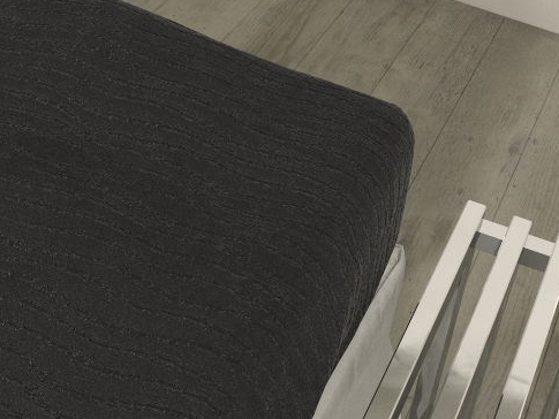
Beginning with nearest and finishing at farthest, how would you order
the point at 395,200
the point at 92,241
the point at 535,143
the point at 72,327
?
the point at 72,327
the point at 92,241
the point at 395,200
the point at 535,143

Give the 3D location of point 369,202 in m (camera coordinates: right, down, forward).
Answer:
(0.10, -0.01, 1.10)

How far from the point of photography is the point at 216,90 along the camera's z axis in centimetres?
118

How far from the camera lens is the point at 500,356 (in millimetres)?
1939

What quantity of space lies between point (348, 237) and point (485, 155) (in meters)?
1.44

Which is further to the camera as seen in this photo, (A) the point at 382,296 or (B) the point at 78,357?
(A) the point at 382,296

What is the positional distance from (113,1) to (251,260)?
453 mm

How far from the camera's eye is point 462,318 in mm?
2012

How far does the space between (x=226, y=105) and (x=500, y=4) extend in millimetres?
1934

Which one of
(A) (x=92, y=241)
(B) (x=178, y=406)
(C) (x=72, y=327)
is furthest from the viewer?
(A) (x=92, y=241)

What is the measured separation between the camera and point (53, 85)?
1166mm

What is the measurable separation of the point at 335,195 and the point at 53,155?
0.28 m

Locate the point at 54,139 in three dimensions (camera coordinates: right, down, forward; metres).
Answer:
(-0.22, -0.07, 1.10)

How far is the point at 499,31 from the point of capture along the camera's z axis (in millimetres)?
2852

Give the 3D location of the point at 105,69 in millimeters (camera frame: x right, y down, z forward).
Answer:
(-187, -154, 1183)

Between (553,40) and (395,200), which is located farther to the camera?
(553,40)

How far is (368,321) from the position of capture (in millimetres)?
1279

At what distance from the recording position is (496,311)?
1.26 m

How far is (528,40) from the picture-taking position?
9.28ft

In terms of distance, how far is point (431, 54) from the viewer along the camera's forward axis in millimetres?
2730

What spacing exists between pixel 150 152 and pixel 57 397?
327 mm

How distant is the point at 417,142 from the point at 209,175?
4.65 feet

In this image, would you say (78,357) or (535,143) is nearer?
(78,357)
